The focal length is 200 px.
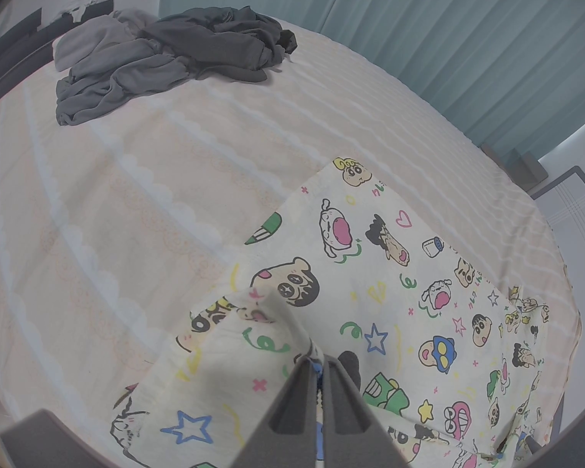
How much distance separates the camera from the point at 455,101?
0.885 m

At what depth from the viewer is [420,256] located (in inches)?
7.64

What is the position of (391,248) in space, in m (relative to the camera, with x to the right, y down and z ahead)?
(0.100, 0.013, 0.186)

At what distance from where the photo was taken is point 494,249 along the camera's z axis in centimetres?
28.1

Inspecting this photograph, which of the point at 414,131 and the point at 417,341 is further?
the point at 414,131

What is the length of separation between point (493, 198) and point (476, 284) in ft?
1.578

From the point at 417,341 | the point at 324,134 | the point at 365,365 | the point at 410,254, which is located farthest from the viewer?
the point at 324,134

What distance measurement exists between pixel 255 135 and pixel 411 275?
22.9cm

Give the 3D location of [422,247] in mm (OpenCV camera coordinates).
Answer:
(151, 13, 202)

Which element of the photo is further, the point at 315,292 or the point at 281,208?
the point at 281,208

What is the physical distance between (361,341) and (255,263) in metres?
0.095

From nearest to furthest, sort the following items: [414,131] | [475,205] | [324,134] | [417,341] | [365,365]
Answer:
[365,365], [417,341], [324,134], [475,205], [414,131]

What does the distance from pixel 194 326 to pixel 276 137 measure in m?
0.210

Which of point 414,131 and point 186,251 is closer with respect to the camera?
point 186,251

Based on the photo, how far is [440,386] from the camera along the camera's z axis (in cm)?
12.5

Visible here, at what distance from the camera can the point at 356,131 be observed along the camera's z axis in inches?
11.61

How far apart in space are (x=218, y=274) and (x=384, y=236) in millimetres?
158

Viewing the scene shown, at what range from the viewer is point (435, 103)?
966 mm

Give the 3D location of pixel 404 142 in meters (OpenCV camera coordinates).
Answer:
(0.221, -0.192, 0.348)

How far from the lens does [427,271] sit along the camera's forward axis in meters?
0.187

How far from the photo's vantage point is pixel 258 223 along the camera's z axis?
0.533 ft

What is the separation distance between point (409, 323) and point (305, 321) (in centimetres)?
11.0

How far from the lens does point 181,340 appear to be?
10.6 centimetres
